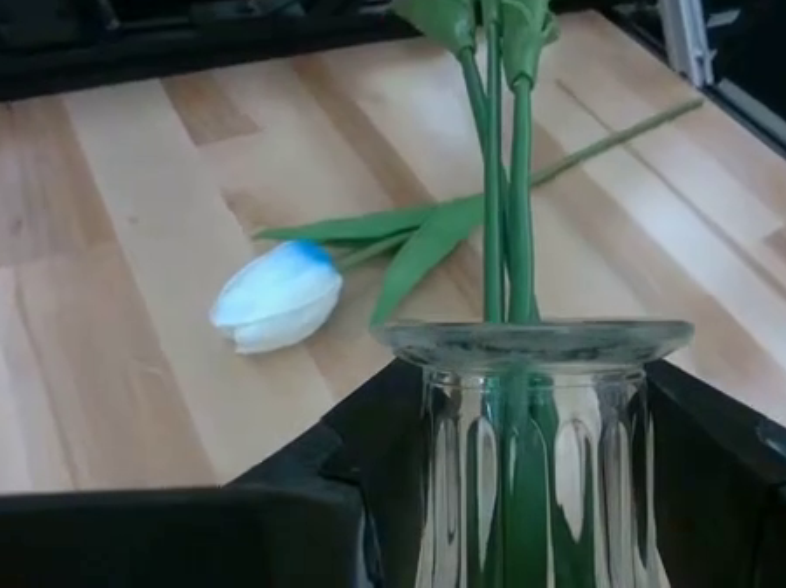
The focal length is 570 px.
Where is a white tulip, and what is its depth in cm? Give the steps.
Pixel: (276, 295)
Edge pixels: (224, 334), (334, 264)
Span in the image = √((334 - 224)² + (334 - 264)²) = 130 px
True span ≈ 4.4 cm
Distance = focal length · true span / span in the image = 570 · 4.4 / 130 = 19.3 cm
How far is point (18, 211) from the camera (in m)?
0.221
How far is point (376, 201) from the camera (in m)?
0.266
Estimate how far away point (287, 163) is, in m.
0.270
